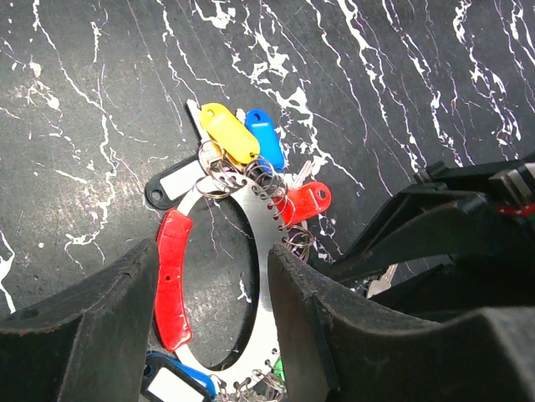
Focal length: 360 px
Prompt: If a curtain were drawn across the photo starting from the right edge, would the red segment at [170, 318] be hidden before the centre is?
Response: no

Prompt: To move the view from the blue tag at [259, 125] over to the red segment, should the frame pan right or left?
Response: left

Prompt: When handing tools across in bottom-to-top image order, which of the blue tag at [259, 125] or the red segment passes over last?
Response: the blue tag

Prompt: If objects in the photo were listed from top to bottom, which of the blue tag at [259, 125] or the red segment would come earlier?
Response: the blue tag

